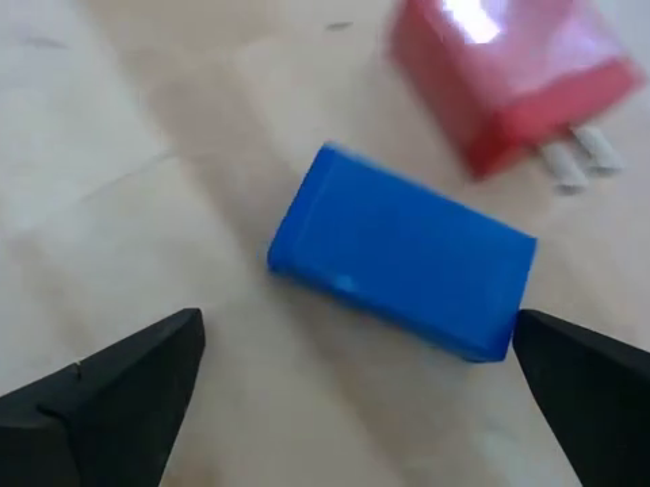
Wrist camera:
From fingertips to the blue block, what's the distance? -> It's 2.4 cm.
